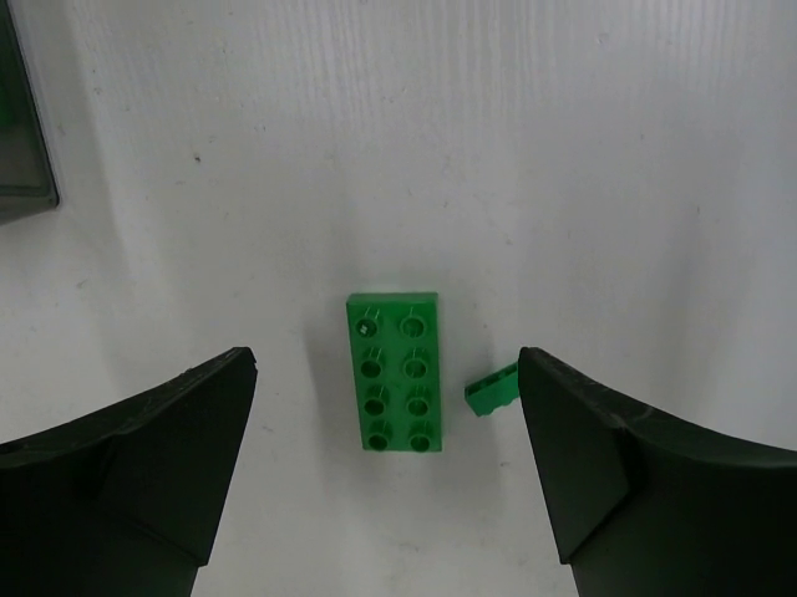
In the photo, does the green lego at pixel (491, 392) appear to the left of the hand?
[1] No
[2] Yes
1
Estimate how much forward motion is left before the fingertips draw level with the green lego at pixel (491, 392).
5 mm
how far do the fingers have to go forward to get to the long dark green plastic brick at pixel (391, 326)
19 mm
